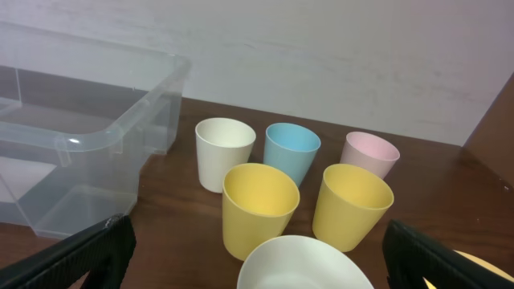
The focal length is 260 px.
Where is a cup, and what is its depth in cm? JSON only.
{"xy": [366, 189], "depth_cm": 31.1}
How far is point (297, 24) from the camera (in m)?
0.519
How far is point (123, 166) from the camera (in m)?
0.237
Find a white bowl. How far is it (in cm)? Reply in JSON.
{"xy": [295, 262], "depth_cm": 25.2}
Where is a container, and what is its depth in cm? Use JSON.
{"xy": [86, 124], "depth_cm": 41.7}
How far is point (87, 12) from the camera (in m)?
0.501
